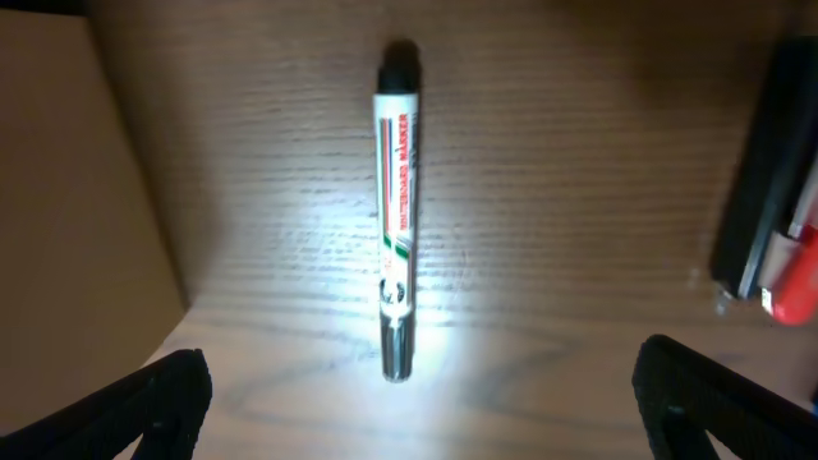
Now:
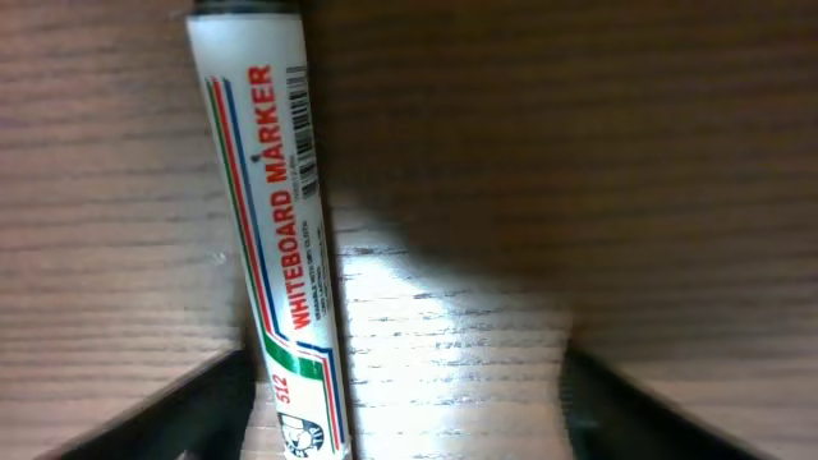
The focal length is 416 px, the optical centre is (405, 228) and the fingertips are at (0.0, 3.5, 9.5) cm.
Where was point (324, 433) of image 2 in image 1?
[404, 292]
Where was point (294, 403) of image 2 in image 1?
[393, 270]
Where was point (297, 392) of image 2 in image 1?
[395, 264]
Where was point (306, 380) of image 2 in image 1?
[399, 257]
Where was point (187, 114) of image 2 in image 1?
[355, 129]
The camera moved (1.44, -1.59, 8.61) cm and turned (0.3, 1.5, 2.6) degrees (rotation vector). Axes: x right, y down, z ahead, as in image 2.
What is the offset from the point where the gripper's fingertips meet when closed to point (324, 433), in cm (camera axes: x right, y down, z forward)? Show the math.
Same point in image 1: (404, 292)
Lens distortion: small
With the camera's turn undone = (404, 292) rotated by (-0.3, -1.5, -2.6) degrees = (396, 294)
Disparity in y = 294 - 433 = -139 px
Pixels from centre = 294 - 228 = 66 px
Depth = (focal length * move down - pixels from centre * move ahead) / disparity = (416 * (-1.59) - 66 * 8.61) / (-139) = (-661.44 - 568.26) / (-139) = -1229.7 / (-139) = 8.8 cm
Right of the camera = (x - centre x) * depth / focal length = (324 - 405) * 8.8 / 416 = -1.7 cm
Down from the camera = (y - centre y) * depth / focal length = (433 - 228) * 8.8 / 416 = 4.3 cm
Offset = (right, down, depth) - fingertips = (-1.7, 4.3, 8.8) - (0.0, 3.5, 9.5) = (-1.7, 0.8, -0.7) cm
Between the fingers? yes
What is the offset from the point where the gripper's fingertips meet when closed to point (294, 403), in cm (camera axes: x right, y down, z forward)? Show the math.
Same point in image 1: (393, 270)
Lens distortion: small
With the camera's turn undone = (393, 270) rotated by (-0.3, -1.5, -2.6) degrees = (384, 273)
Disparity in y = 273 - 403 = -130 px
Pixels from centre = 273 - 228 = 45 px
Depth = (focal length * move down - pixels from centre * move ahead) / disparity = (416 * (-1.59) - 45 * 8.61) / (-130) = (-661.44 - 387.45) / (-130) = -1048.89 / (-130) = 8.1 cm
Right of the camera = (x - centre x) * depth / focal length = (294 - 405) * 8.1 / 416 = -2.2 cm
Down from the camera = (y - centre y) * depth / focal length = (403 - 228) * 8.1 / 416 = 3.4 cm
Offset = (right, down, depth) - fingertips = (-2.2, 3.4, 8.1) - (0.0, 3.5, 9.5) = (-2.2, -0.1, -1.4) cm
Between the fingers? maybe
